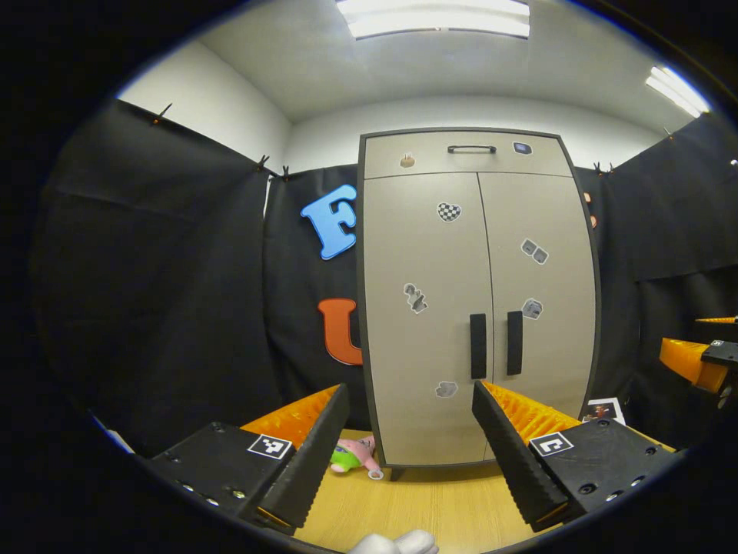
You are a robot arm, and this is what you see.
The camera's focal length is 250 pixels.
I need to know which of point (499, 135) and point (453, 101) is farther from the camera.

point (453, 101)

What's the camera's distance to point (599, 333)? In cm, please.

33.8

How far back from the lens is point (324, 379)? In cm, please.

93.6

